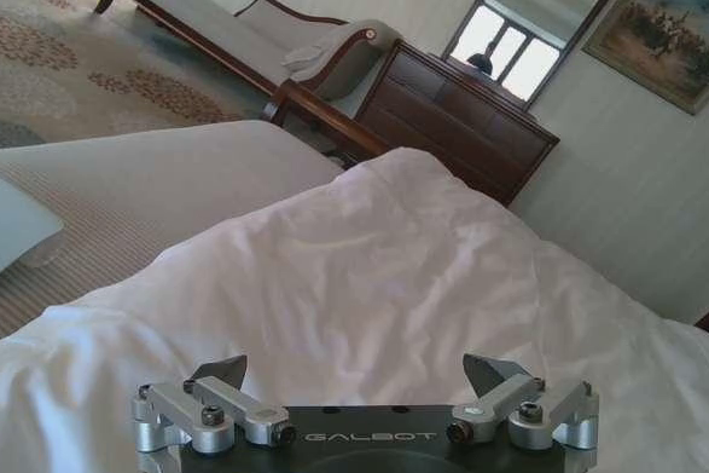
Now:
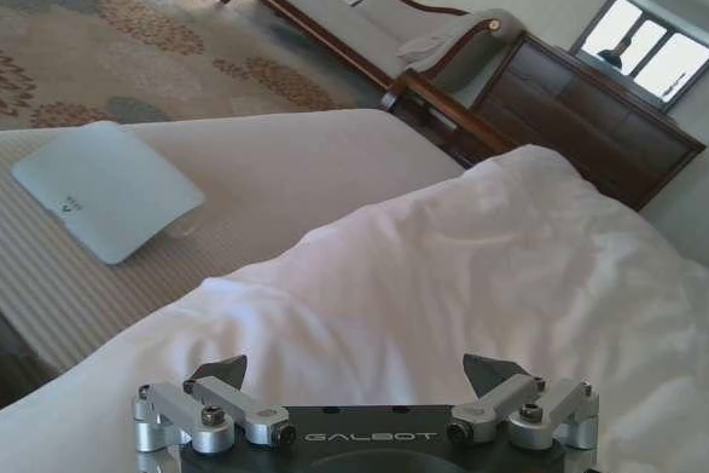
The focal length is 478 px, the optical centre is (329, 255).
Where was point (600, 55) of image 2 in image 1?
[470, 59]
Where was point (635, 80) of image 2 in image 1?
[502, 82]
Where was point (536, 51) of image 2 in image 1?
[411, 58]
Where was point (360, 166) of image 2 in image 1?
[240, 178]
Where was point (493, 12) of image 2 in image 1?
[368, 22]
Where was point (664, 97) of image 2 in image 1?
[525, 97]
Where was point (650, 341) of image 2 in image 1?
[497, 318]
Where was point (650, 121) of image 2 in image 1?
[513, 119]
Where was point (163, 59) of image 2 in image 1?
[31, 75]
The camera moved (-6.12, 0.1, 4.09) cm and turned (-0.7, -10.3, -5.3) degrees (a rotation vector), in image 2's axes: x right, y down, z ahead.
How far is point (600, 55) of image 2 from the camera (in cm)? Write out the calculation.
Same point in image 1: (470, 59)
Lens distortion: small
Without the rotation = (470, 59) rotated by (0.7, 10.3, 5.3) degrees = (591, 56)
Shift in x = 591 - 600 = -9 px, too small to triangulate
Depth ≈ 285.8 cm
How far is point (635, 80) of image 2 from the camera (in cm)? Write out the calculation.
Same point in image 1: (502, 82)
Lens distortion: small
Without the rotation = (502, 82) rotated by (0.7, 10.3, 5.3) degrees = (626, 82)
Shift in x = 626 - 635 = -9 px, too small to triangulate
Depth ≈ 281.2 cm
